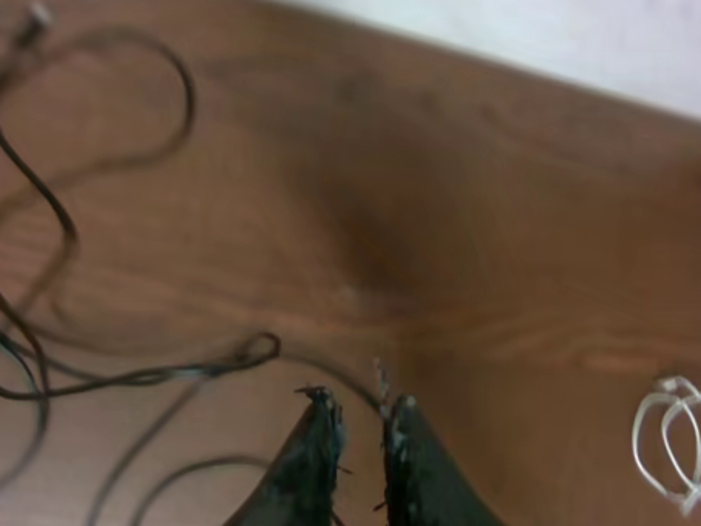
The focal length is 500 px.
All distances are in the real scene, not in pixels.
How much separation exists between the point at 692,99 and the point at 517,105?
248mm

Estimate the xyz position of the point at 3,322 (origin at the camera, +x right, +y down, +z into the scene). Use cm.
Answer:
(-26.4, 4.5, 37.7)

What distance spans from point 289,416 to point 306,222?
175 mm

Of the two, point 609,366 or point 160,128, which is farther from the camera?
point 609,366

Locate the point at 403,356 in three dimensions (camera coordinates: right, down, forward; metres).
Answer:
(0.049, 0.086, 0.463)

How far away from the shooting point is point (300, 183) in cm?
47.8

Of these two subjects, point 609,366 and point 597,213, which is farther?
point 597,213

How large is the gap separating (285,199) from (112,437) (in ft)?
0.803

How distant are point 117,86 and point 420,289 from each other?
0.337 metres

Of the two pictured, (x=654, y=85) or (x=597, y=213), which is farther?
(x=654, y=85)

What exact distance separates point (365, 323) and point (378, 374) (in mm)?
47

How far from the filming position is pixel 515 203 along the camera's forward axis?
1.790 feet

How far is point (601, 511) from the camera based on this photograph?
480mm

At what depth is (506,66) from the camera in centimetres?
59.5

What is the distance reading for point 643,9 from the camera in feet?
1.669

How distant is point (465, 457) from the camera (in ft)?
1.492

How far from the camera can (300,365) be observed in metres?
0.434

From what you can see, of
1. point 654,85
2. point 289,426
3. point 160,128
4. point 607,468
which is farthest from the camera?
point 654,85

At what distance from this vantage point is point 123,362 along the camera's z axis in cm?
39.3

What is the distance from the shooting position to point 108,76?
0.450m

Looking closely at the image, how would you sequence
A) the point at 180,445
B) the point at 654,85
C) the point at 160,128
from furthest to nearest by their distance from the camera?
1. the point at 654,85
2. the point at 160,128
3. the point at 180,445

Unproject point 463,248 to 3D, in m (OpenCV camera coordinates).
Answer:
(0.116, -0.015, 0.512)

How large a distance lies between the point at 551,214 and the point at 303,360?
323 millimetres
